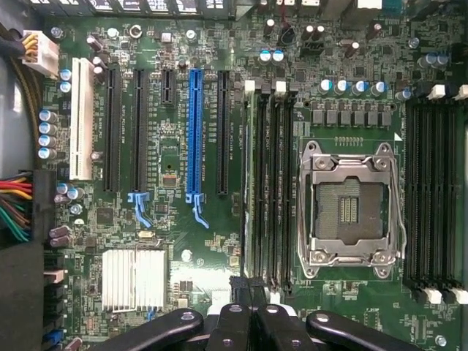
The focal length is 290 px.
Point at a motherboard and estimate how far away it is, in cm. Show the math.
Position in the image: (278, 145)
Endpoints: (57, 173), (463, 175)
Apparent span = √((463 - 57)² + (175 - 173)²) = 406 px
Physical span ≈ 30.8 cm
Depth = focal length · physical span / apparent span = 290 · 30.8 / 406 = 22.0 cm
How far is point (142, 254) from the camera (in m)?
0.209
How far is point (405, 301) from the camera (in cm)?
21.9
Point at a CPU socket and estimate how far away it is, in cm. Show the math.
Position in the image: (349, 221)
Endpoints: (352, 154), (352, 265)
Apparent span = 265 - 154 = 111 px
Physical span ≈ 8.3 cm
Depth = focal length · physical span / apparent span = 290 · 8.3 / 111 = 21.7 cm
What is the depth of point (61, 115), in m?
0.214
